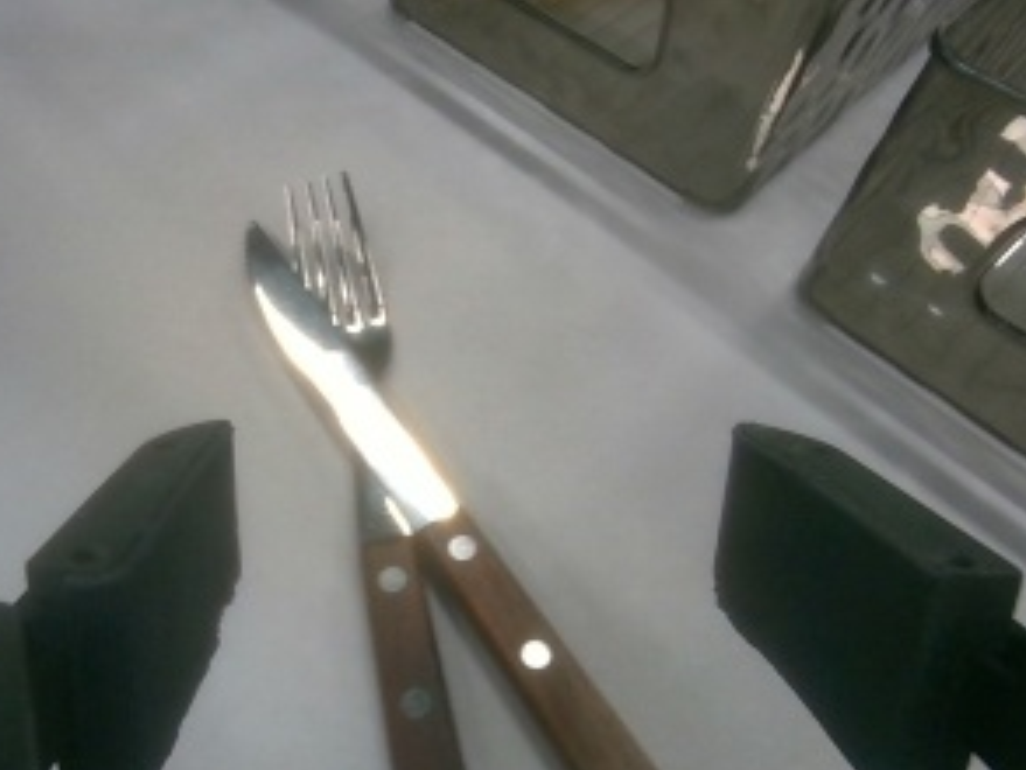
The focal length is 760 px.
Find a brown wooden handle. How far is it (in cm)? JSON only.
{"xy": [541, 663], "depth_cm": 15.8}
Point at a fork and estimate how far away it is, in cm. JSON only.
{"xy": [323, 232], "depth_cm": 23.0}
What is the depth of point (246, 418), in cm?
20.2
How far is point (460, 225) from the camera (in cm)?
22.9
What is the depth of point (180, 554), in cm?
7.9
